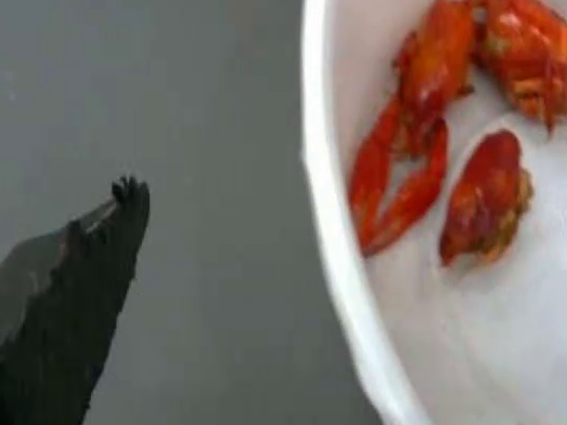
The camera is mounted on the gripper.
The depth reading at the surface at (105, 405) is 185 mm.
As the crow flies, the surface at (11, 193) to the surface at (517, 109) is 217 mm.
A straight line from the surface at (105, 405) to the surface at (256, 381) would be 53 mm long.
